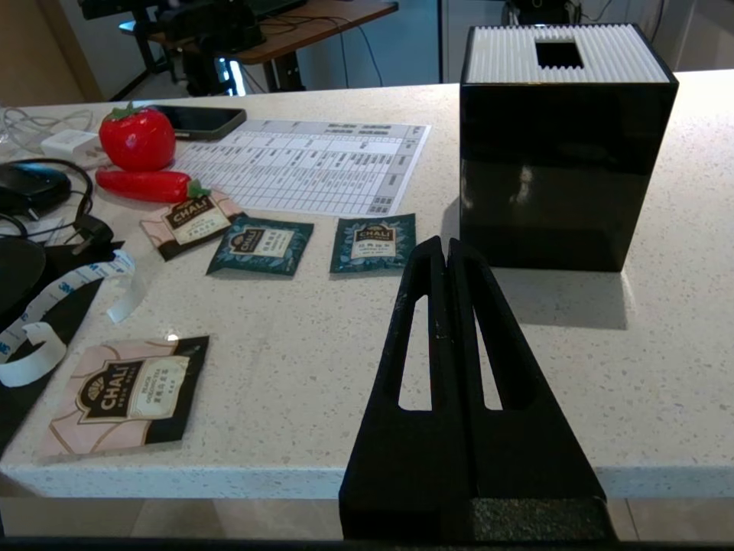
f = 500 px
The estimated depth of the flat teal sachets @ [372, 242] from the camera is 0.442 meters.
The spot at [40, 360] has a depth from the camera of 0.369 meters.
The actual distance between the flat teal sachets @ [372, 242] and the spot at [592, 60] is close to 0.220 meters.
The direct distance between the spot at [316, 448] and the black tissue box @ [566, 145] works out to 0.254 meters.
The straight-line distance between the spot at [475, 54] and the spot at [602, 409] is 0.259 meters.
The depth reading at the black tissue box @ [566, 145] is 0.328 meters.
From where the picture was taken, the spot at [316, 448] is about 0.302 meters away.
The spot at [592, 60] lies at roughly 0.328 meters from the camera.
